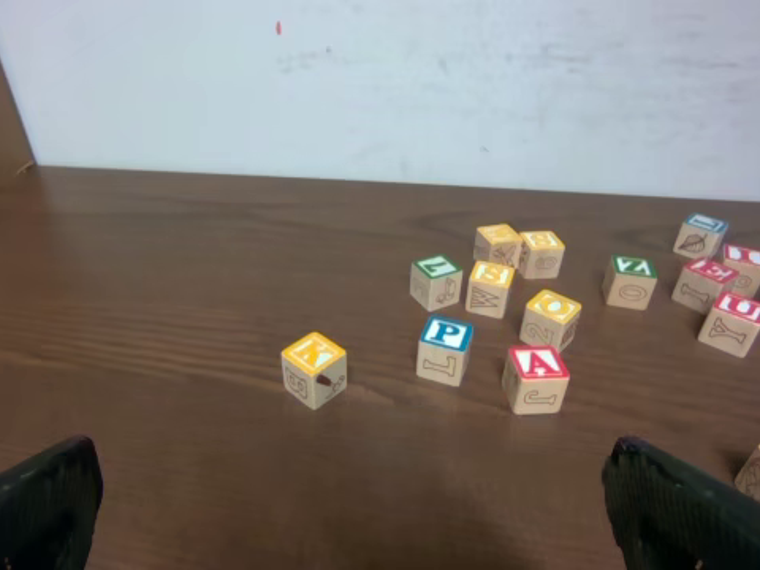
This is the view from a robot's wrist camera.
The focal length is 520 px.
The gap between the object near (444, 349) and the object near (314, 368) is 4.7 centimetres.
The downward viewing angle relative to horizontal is 34°.
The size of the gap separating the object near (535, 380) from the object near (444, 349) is 2.2 centimetres.
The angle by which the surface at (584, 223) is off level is 0°.
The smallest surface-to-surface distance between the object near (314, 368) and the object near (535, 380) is 9.6 centimetres.
